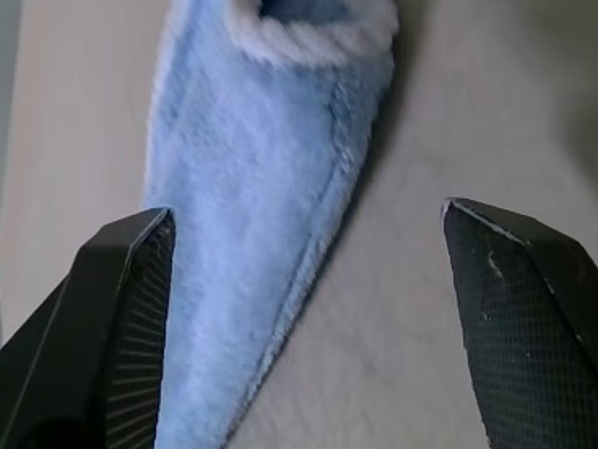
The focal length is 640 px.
| more distant: the point at (x=190, y=166) or the point at (x=582, y=41) | point at (x=190, y=166) |
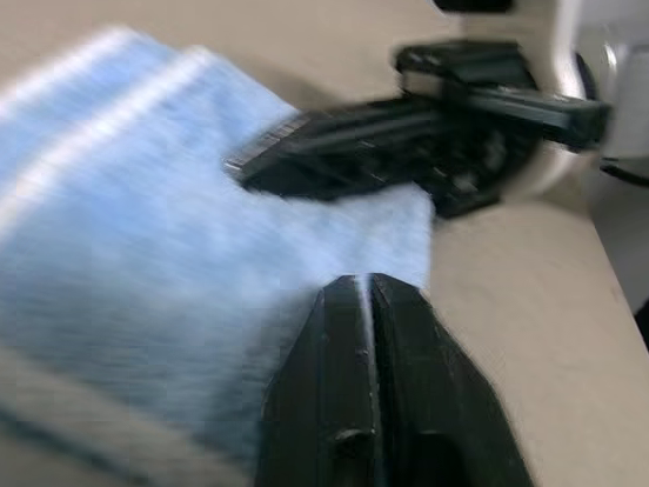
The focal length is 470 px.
| more distant: the point at (x=241, y=278) or the point at (x=120, y=412) | point at (x=241, y=278) |
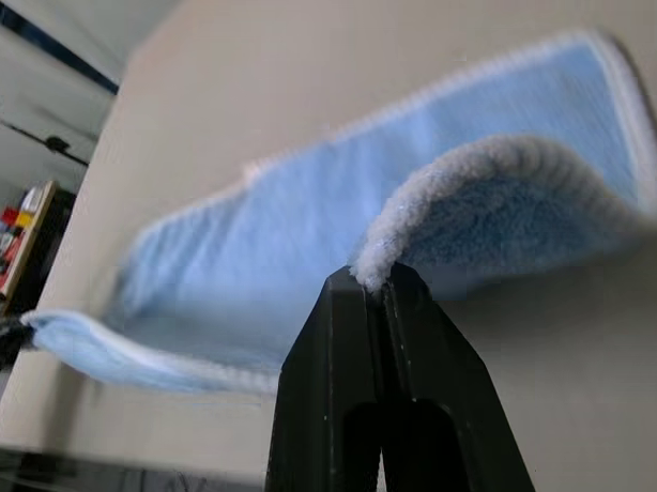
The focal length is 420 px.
| more distant: the point at (x=375, y=105) or the point at (x=514, y=172) | point at (x=375, y=105) |
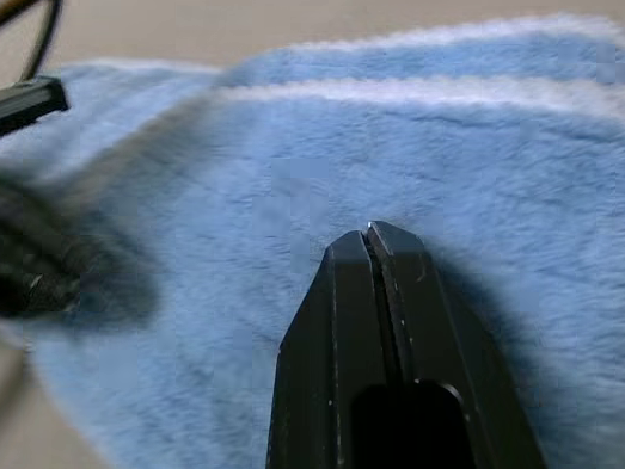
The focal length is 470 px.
| more distant: the point at (x=583, y=457) or the point at (x=526, y=190) | point at (x=526, y=190) |
